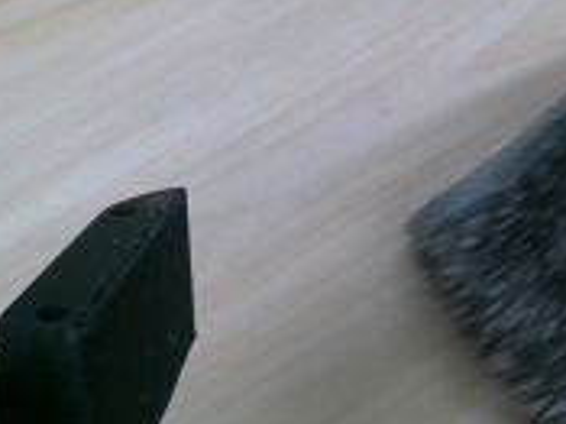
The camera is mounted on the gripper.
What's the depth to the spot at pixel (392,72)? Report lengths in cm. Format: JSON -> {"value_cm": 16.0}
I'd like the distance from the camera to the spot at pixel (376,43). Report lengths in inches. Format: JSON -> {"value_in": 6.4}
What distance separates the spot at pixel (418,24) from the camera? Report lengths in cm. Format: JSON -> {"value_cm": 16.2}
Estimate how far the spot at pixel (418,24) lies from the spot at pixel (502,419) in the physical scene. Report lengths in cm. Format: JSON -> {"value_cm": 9.0}
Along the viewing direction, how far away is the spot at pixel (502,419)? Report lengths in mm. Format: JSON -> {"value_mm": 143}
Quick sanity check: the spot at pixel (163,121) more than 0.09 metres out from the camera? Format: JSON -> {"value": true}
